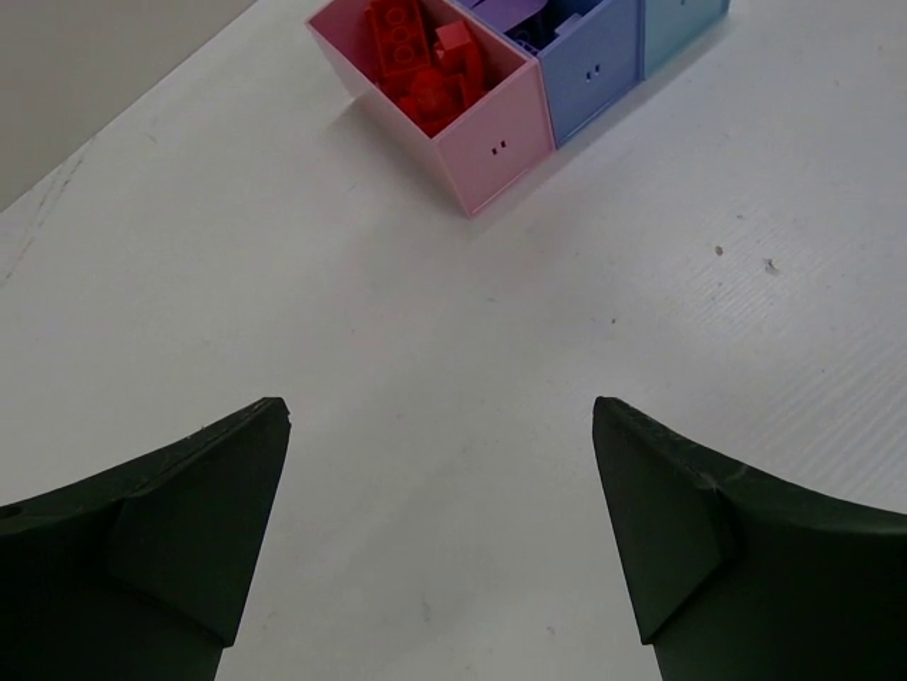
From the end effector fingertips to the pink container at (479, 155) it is 22.3 centimeters.
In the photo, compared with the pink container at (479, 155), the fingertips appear lower.
